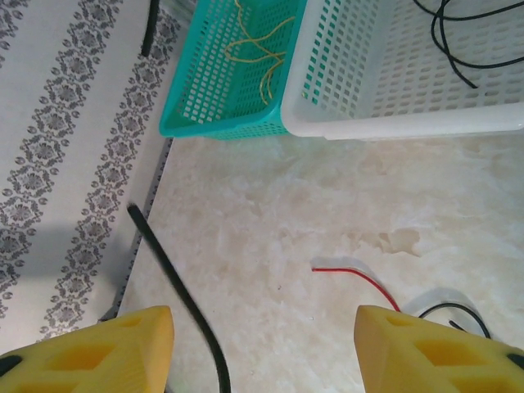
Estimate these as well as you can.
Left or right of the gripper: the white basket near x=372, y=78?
right

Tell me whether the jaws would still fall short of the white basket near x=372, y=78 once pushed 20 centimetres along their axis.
Yes

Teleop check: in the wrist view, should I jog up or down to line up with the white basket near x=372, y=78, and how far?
Around 3.7 centimetres up, I think.

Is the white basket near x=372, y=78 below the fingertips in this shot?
No.

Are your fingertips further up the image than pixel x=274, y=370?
Yes.

